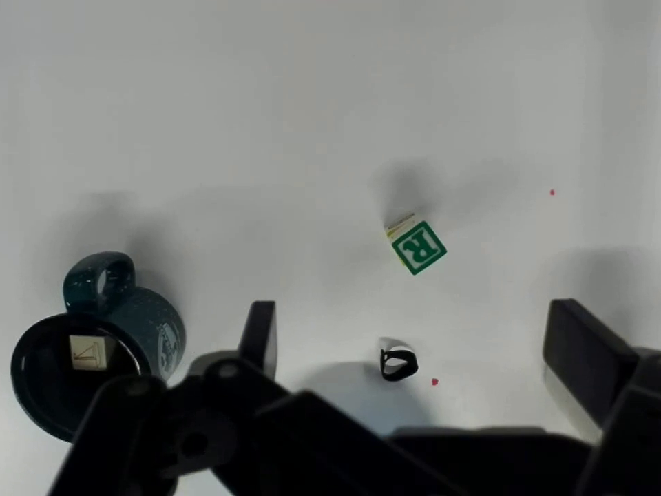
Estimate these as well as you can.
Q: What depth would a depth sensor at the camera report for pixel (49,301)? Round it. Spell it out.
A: Forty-five centimetres
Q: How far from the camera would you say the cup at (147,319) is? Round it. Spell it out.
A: Thirty-nine centimetres
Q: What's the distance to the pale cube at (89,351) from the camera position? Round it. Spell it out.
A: Forty-one centimetres
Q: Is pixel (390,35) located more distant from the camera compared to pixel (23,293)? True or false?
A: False
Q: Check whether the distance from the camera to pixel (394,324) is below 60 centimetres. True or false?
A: True
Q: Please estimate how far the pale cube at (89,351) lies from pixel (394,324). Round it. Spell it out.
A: Twenty-six centimetres
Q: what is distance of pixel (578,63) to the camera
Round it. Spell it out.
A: Thirty-nine centimetres
